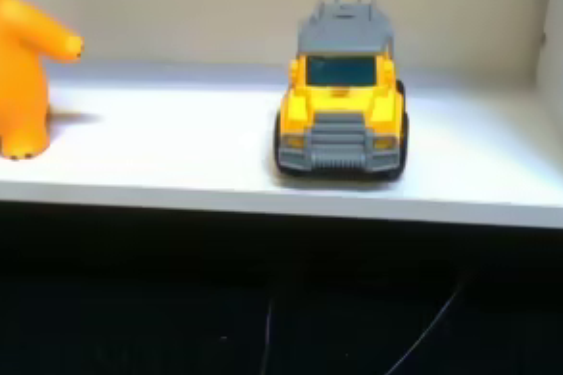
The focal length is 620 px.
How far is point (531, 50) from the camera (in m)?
0.42
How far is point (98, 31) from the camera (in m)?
0.46
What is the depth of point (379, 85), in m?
0.28
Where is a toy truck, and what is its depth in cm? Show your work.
Position in the image: (341, 122)
Endpoints: (288, 85), (403, 92)
Size in pixels = √((403 - 288)² + (92 - 85)²) = 115 px
Physical size ≈ 5.3 cm
Depth = focal length × physical size / size in pixels = 620 × 5.3 / 115 = 28.6 cm
